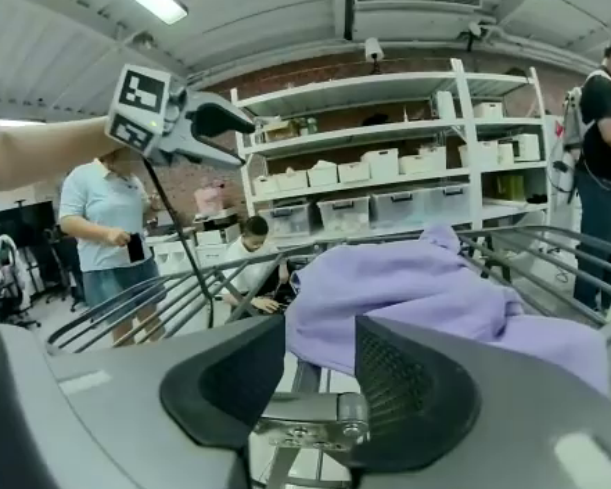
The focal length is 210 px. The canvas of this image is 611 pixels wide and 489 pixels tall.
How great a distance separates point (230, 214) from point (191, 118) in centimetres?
203.4

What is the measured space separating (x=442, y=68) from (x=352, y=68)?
1065 millimetres

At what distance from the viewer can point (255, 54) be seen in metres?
1.766

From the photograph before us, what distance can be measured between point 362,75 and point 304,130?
1.088 metres

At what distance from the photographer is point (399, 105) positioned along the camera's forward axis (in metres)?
1.818

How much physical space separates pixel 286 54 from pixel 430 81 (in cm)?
150.9

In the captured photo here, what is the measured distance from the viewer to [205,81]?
75.83 inches

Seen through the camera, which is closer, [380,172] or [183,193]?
[380,172]

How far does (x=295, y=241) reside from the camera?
5.869 feet

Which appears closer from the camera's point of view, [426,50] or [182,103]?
[182,103]

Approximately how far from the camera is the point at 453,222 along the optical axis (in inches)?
60.31

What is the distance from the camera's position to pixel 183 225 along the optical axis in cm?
264.8

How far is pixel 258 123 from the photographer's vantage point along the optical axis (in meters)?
1.579

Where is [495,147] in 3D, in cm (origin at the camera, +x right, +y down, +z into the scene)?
(164.7, -79.0, 129.3)

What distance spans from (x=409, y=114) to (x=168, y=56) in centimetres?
285.1

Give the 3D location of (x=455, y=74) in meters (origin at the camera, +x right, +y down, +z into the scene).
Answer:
(1.239, -1.372, 1.145)

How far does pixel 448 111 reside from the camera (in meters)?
1.296

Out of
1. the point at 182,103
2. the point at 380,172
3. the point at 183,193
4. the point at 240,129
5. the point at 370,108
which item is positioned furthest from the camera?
the point at 183,193

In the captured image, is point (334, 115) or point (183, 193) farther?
point (183, 193)

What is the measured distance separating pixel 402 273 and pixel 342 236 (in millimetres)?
1404

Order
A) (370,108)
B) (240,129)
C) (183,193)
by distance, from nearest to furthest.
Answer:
(240,129) → (370,108) → (183,193)

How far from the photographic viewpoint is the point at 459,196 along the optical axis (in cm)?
141.3

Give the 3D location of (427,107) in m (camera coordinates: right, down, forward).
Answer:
(1.332, -1.465, 1.775)
